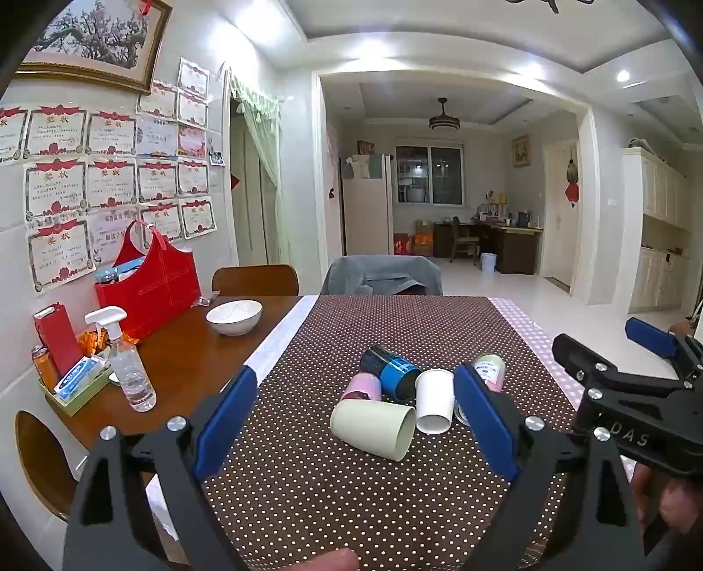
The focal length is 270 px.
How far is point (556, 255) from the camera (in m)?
3.304
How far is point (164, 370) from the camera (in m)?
0.520
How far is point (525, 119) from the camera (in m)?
2.993
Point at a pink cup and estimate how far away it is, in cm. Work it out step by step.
Location: (362, 387)
Edges: (347, 386), (381, 387)
Size in pixels = sqrt((381 - 347)^2 + (387 - 386)^2) = 34 px
Physical size ≈ 5.5 cm
Depth = focal length * physical size / size in pixels = 270 * 5.5 / 34 = 43.7 cm
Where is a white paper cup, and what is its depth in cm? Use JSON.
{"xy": [434, 402], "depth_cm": 36.2}
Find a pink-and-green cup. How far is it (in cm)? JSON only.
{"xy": [490, 369], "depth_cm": 39.9}
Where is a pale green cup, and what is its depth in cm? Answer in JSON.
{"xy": [374, 431], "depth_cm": 30.8}
